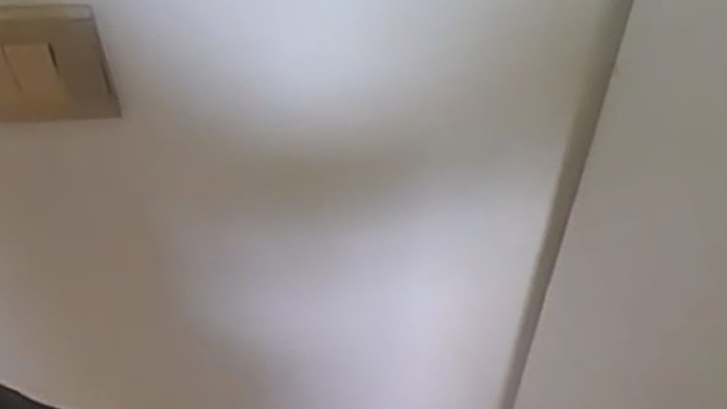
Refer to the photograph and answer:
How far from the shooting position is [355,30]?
56.8cm

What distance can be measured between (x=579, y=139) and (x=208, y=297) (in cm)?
35.8

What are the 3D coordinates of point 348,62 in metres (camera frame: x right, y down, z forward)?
(-0.010, -0.097, 0.590)

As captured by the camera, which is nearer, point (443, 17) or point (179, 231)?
point (443, 17)

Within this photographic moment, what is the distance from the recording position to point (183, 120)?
0.62 m

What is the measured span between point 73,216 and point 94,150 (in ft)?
0.25

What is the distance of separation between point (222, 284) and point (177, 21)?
0.955ft

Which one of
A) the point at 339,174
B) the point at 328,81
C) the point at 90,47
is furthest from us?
the point at 339,174

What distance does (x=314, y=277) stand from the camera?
0.78 meters

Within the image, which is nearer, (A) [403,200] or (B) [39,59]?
(B) [39,59]

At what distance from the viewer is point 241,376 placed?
33.89 inches

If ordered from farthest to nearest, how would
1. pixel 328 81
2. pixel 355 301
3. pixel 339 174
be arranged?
1. pixel 355 301
2. pixel 339 174
3. pixel 328 81

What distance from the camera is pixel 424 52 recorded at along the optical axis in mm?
590

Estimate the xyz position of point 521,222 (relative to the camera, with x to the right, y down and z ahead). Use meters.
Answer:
(0.134, 0.016, 0.723)

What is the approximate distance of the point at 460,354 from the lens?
2.808 feet

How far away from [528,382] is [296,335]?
0.25 m

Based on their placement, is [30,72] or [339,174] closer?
[30,72]

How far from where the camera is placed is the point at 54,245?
70.1cm

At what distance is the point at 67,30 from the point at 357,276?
0.35 meters

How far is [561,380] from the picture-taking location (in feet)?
2.83

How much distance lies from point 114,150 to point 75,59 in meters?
0.10

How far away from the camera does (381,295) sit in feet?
2.63

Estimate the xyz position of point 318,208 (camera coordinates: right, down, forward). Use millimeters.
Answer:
(-37, 3, 705)
